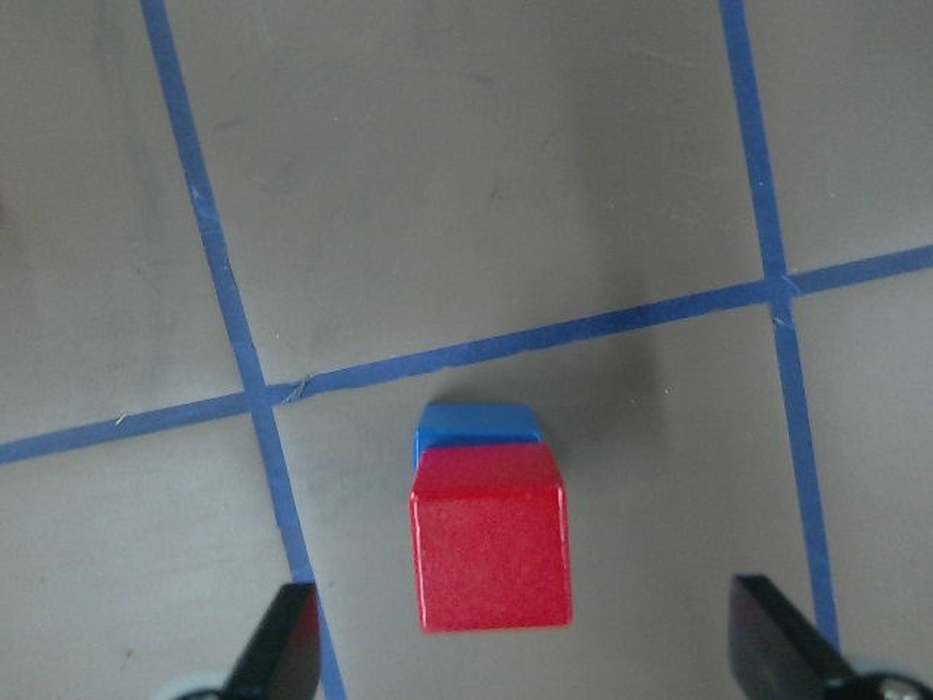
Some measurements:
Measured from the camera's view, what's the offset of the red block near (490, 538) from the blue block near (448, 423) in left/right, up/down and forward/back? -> right 1.5 centimetres, down 3.0 centimetres and back 5.8 centimetres
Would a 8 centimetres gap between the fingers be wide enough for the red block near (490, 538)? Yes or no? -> yes
